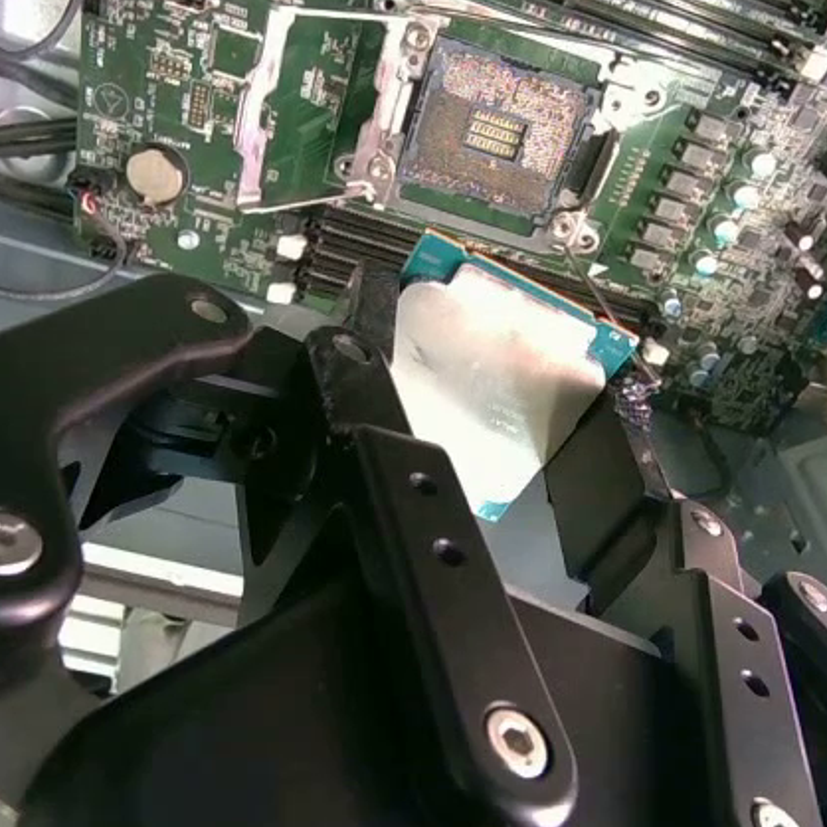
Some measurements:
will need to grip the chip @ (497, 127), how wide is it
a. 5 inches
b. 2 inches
b
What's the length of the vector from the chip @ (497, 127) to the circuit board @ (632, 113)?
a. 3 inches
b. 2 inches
b
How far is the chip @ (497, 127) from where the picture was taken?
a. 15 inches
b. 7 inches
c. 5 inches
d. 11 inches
d
